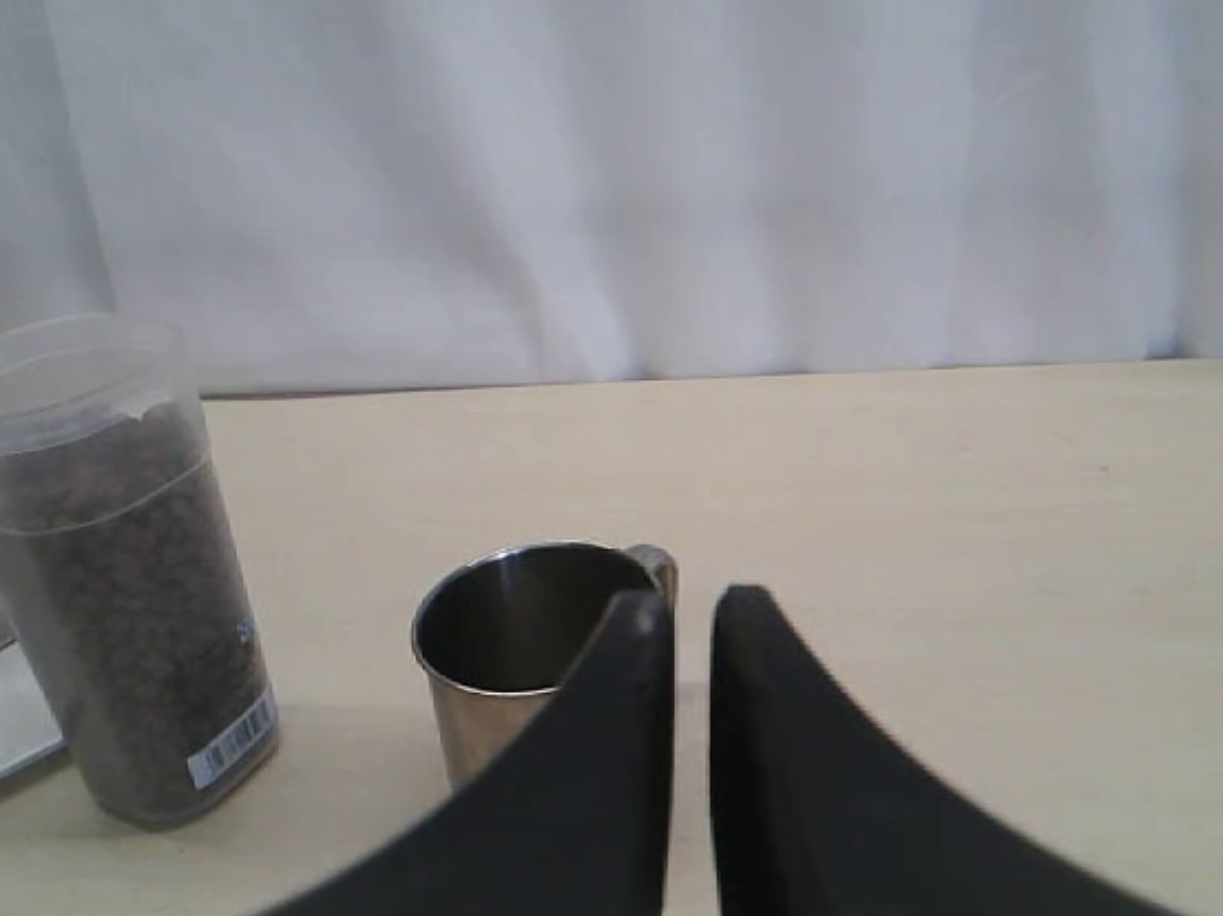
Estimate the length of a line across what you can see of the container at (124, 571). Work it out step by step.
True size ≈ 18.4 cm
Edge pixels: (44, 326), (167, 828)
Apparent size = √((167 - 44)² + (828 - 326)²) = 517 px
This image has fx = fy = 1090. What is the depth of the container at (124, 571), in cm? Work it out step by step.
Distance = focal length × true size / apparent size = 1090 × 18.4 / 517 = 38.8 cm
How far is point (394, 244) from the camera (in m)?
0.67
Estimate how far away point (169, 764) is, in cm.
38.9
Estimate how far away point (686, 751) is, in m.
0.41
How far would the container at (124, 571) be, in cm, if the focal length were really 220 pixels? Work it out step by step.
Distance = focal length × true size / apparent size = 220 × 18.4 / 517 = 7.8 cm
